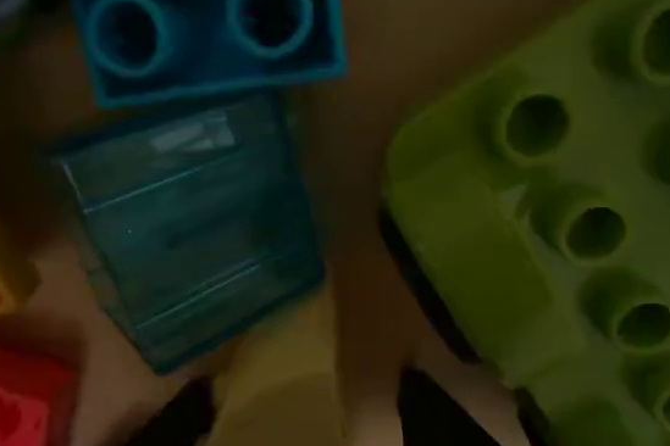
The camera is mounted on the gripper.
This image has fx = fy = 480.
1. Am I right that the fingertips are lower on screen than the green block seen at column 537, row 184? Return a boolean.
True.
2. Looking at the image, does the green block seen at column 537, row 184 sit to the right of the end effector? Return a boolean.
True
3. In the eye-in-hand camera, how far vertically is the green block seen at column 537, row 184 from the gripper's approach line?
Up 5.1 cm.
